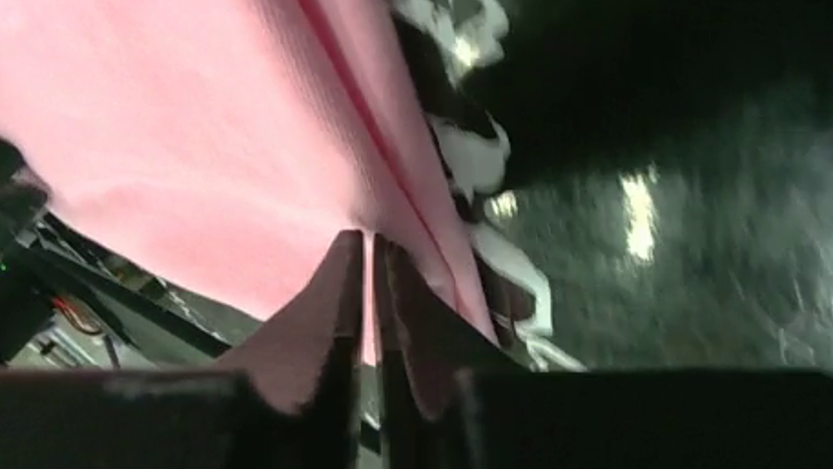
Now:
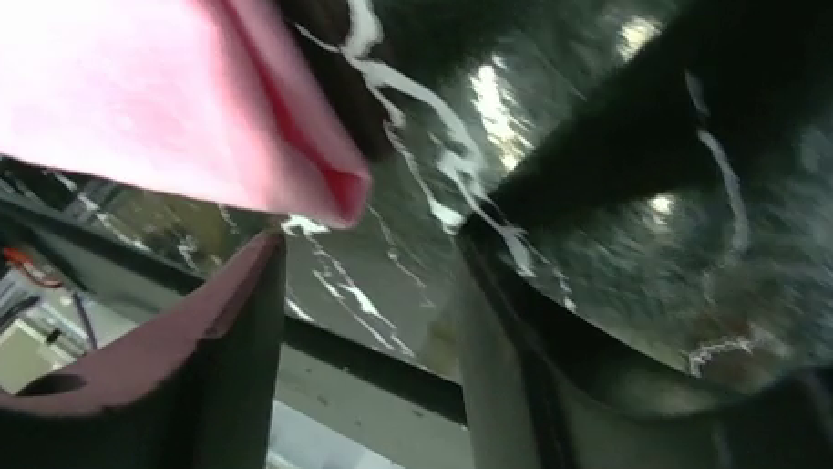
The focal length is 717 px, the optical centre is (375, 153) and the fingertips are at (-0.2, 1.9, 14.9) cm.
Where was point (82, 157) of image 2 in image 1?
[217, 291]
